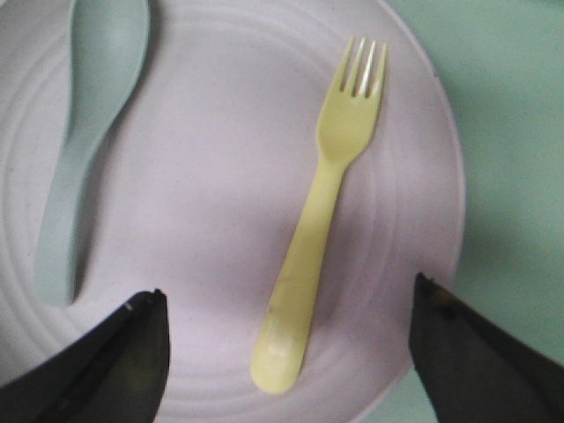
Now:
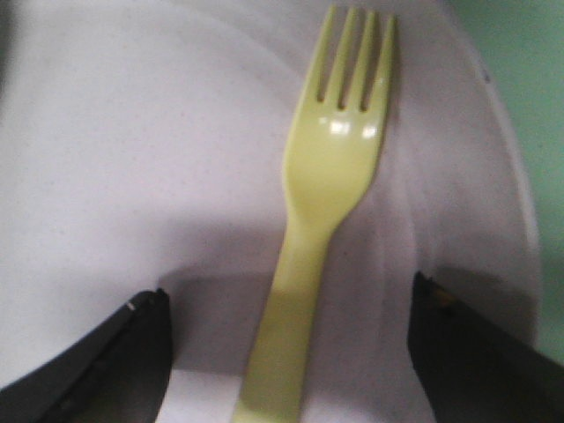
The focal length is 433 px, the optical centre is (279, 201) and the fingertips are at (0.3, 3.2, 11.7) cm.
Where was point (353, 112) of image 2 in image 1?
[361, 98]
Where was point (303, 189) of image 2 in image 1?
[329, 140]
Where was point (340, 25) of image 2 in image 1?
[356, 48]
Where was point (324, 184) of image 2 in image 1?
[342, 138]
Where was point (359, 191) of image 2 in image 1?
[363, 144]
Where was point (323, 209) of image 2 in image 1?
[341, 153]
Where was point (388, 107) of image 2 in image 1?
[381, 96]
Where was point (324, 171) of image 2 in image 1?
[343, 130]
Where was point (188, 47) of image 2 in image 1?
[264, 56]
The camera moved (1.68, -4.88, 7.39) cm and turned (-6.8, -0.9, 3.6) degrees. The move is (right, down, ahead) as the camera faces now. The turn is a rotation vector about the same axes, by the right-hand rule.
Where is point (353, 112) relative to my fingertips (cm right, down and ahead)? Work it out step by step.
Match in image 1: (361, 98)
Lens distortion: small
Without the rotation = (361, 98) rotated by (6.8, 0.9, -3.6) degrees = (363, 36)
Disparity in y = 36 − 112 = -76 px
Pixels from centre = 36 − 201 = -165 px
Depth = (focal length × move down − pixels from centre × move ahead) / disparity = (433 × (-4.88) − (-165) × 7.39) / (-76) = (-2113.04 − (-1219.35)) / (-76) = -893.69 / (-76) = 11.8 cm
Right of the camera = (x − centre x) × depth / focal length = (353 − 279) × 11.8 / 433 = 2.0 cm
Down from the camera = (y − centre y) × depth / focal length = (112 − 201) × 11.8 / 433 = -2.4 cm
From the fingertips = (right, down, depth) − fingertips = (2.0, -2.4, 11.8) − (0.3, 3.2, 11.7) = (1.7, -5.6, 0.1) cm
Would the fingertips close on that exact spot? no
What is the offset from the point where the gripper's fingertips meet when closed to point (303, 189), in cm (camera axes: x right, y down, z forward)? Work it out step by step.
Match in image 1: (329, 140)
Lens distortion: small
Without the rotation = (329, 140) rotated by (6.8, 0.9, -3.6) degrees = (332, 83)
Disparity in y = 83 − 189 = -106 px
Pixels from centre = 83 − 201 = -118 px
Depth = (focal length × move down − pixels from centre × move ahead) / disparity = (433 × (-4.88) − (-118) × 7.39) / (-106) = (-2113.04 − (-872.02)) / (-106) = -1241.02 / (-106) = 11.7 cm
Right of the camera = (x − centre x) × depth / focal length = (303 − 279) × 11.7 / 433 = 0.6 cm
Down from the camera = (y − centre y) × depth / focal length = (189 − 201) × 11.7 / 433 = -0.3 cm
From the fingertips = (right, down, depth) − fingertips = (0.6, -0.3, 11.7) − (0.3, 3.2, 11.7) = (0.3, -3.5, 0.0) cm
Would the fingertips close on that exact spot? no
